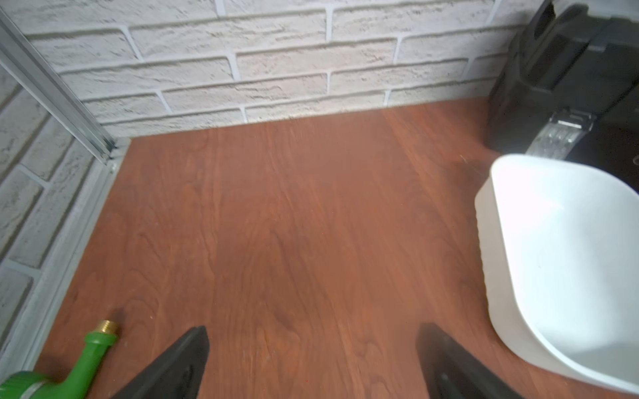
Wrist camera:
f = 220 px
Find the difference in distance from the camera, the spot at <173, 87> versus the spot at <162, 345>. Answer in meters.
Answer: 0.165
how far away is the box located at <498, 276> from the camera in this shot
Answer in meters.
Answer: 0.248
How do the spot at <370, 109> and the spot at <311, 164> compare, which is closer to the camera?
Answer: spot at <311, 164>
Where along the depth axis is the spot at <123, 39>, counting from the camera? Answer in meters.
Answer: 0.351
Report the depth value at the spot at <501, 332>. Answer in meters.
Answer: 0.241
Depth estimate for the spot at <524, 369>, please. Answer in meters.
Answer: 0.232
